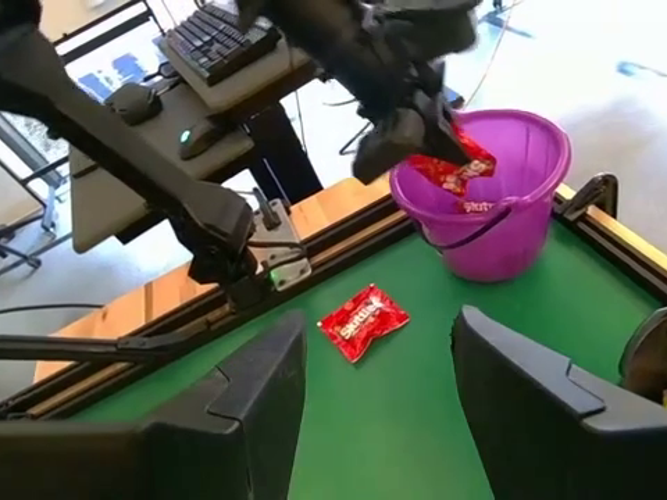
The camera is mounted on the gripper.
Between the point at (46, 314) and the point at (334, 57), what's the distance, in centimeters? 247
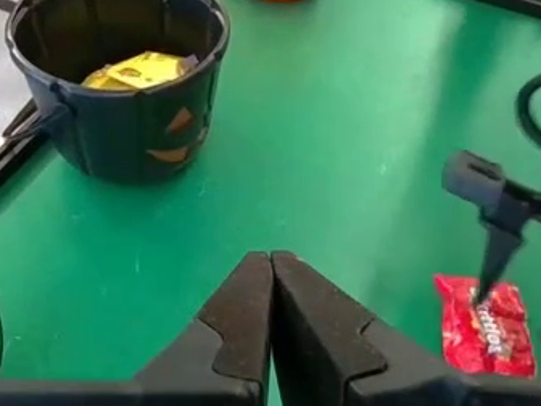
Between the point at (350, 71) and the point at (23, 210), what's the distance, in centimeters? 39
